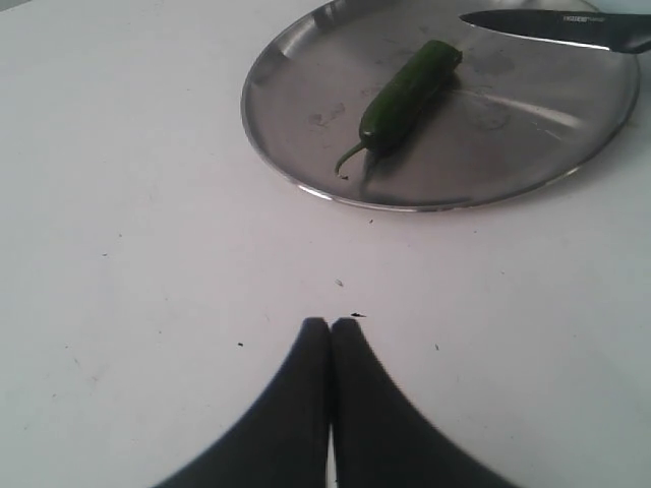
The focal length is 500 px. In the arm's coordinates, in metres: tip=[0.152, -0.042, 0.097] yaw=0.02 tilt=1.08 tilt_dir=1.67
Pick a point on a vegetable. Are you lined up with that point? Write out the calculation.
Vegetable: at (390, 117)
Where the gripper would land if lowered straight down: (369, 478)
Gap right in the picture ~ 0.027 m
Gap up in the picture ~ 0.202 m
Picture right, in the arm's axes = (cos(yaw), sin(yaw)) = (cos(0.02), sin(0.02)) = (1.000, 0.020)
Picture up, in the arm's axes = (-sin(yaw), cos(yaw)) = (-0.020, 1.000)
Move = gap right * picture right + gap up * picture up = 0.027 * (1.000, 0.020) + 0.202 * (-0.020, 1.000) = (0.023, 0.203) m
Target = tip + move = (0.152, -0.042) + (0.023, 0.203) = (0.175, 0.161) m
Length of the move = sqrt(0.023**2 + 0.203**2) = 0.204 m
Lined up (within 0.02 m)? 0.204 >= 0.02, so no
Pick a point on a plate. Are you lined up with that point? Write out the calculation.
Plate: at (527, 109)
Where the gripper would land if lowered straight down: (369, 478)
Gap right in the picture ~ 0.116 m
Gap up in the picture ~ 0.218 m
Picture right, in the arm's axes = (cos(yaw), sin(yaw)) = (cos(0.02), sin(0.02)) = (1.000, 0.020)
Picture up, in the arm's axes = (-sin(yaw), cos(yaw)) = (-0.020, 1.000)
Move = gap right * picture right + gap up * picture up = 0.116 * (1.000, 0.020) + 0.218 * (-0.020, 1.000) = (0.112, 0.220) m
Target = tip + move = (0.152, -0.042) + (0.112, 0.220) = (0.264, 0.178) m
Length of the move = sqrt(0.112**2 + 0.220**2) = 0.247 m
Lined up (within 0.02 m)? 0.247 >= 0.02, so no
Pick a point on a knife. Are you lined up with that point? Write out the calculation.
Knife: at (617, 33)
Where the gripper would land if lowered straight down: (369, 478)
Gap right in the picture ~ 0.181 m
Gap up in the picture ~ 0.258 m
Picture right, in the arm's axes = (cos(yaw), sin(yaw)) = (cos(0.02), sin(0.02)) = (1.000, 0.020)
Picture up, in the arm's axes = (-sin(yaw), cos(yaw)) = (-0.020, 1.000)
Move = gap right * picture right + gap up * picture up = 0.181 * (1.000, 0.020) + 0.258 * (-0.020, 1.000) = (0.176, 0.262) m
Target = tip + move = (0.152, -0.042) + (0.176, 0.262) = (0.328, 0.220) m
Length of the move = sqrt(0.176**2 + 0.262**2) = 0.316 m
Lined up (within 0.02 m)? 0.316 >= 0.02, so no
